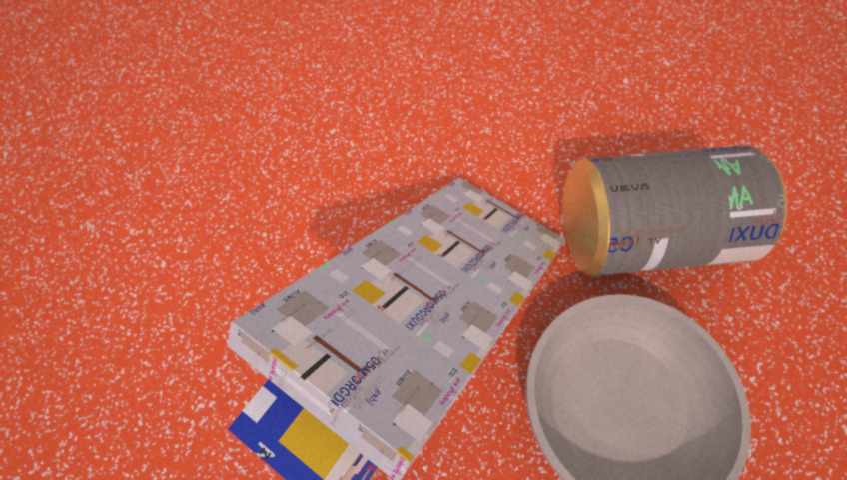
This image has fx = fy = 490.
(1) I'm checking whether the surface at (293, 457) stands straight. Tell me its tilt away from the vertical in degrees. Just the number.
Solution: 90
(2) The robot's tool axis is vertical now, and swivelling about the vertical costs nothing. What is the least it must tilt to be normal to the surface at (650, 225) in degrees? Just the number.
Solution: 38
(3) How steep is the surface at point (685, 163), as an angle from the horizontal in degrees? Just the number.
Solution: 20
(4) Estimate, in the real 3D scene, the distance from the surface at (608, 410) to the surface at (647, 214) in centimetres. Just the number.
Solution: 12
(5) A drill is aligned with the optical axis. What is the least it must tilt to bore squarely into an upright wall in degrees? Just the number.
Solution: 65
